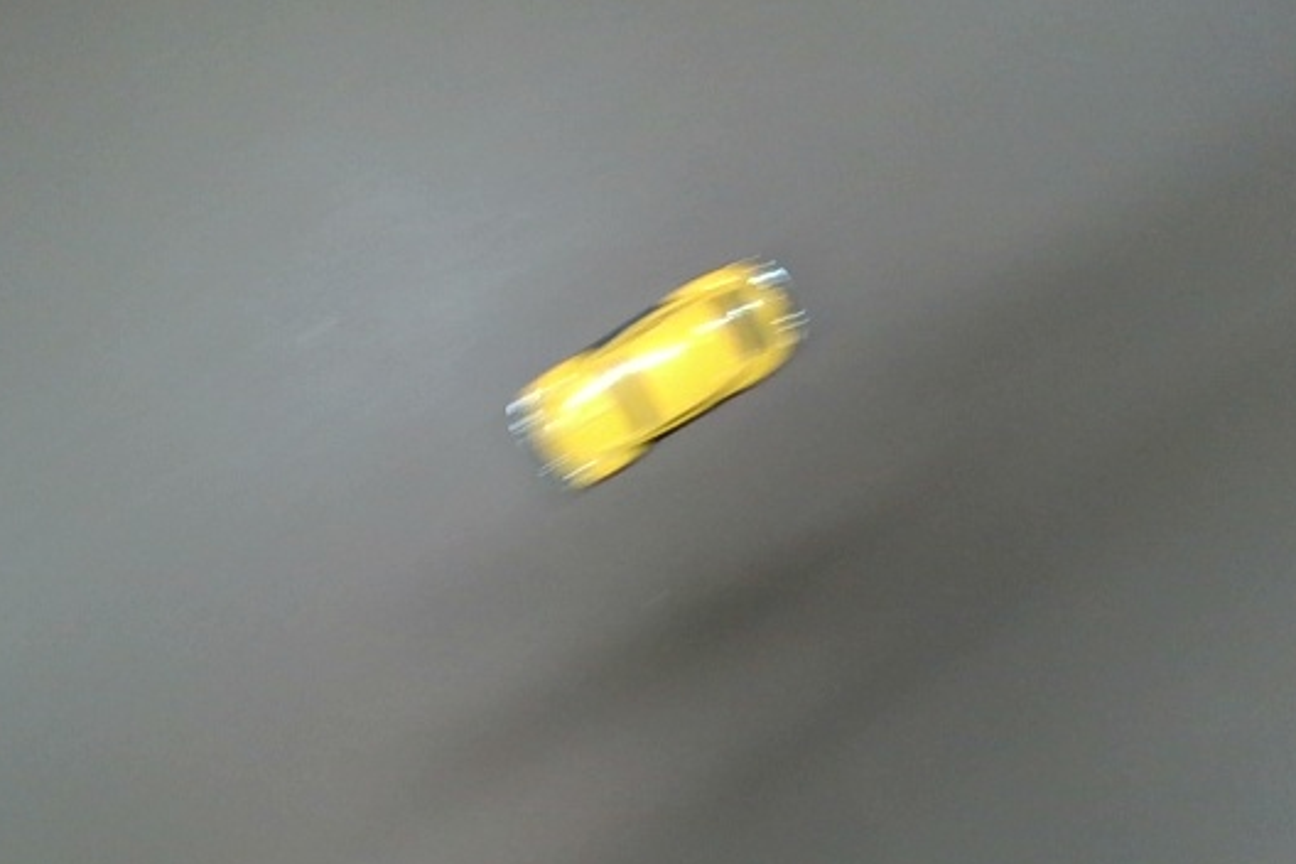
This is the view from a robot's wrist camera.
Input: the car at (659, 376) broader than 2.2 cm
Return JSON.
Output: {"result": true}
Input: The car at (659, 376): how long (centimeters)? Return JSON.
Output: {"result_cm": 12.4}
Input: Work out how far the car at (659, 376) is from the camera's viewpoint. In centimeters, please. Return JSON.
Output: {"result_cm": 36.5}
